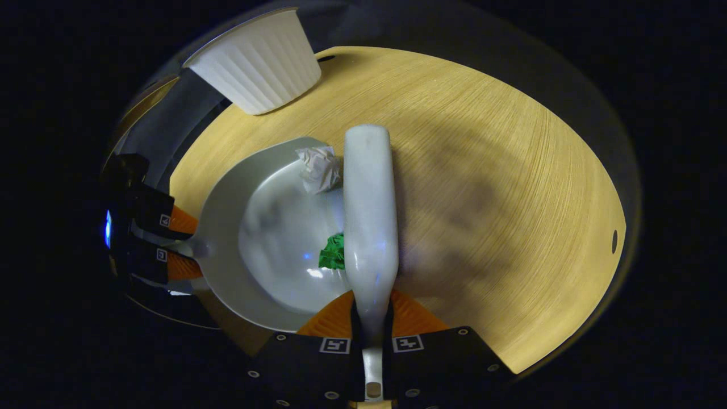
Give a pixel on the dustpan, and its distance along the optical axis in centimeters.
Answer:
(267, 238), 17.7 centimeters

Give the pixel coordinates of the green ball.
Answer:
(334, 253)

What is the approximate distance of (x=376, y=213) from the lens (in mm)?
114

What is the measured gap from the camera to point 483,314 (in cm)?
11.2

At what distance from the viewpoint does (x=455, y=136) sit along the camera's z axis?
0.167m

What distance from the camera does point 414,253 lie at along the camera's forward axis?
0.483ft

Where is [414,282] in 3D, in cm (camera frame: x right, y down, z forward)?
(4.3, 7.1, 14.0)

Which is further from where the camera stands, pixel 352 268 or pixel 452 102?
pixel 452 102

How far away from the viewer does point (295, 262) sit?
0.538 feet

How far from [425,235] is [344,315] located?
9.8cm

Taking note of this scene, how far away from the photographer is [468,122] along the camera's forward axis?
6.63 inches

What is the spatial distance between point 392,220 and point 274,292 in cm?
15.3

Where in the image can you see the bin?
(258, 59)

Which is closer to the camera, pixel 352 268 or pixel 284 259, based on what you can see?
pixel 352 268

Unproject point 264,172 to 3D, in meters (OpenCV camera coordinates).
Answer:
(-0.123, -0.050, 0.195)

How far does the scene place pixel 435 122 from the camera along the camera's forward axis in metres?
0.176

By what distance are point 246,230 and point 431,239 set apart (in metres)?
0.206

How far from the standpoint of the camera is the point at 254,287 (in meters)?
0.160

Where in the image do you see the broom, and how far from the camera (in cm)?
[369,216], 11.4 cm

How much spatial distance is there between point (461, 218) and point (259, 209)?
215 mm

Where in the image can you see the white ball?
(319, 167)

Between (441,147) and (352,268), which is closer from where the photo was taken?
(352,268)
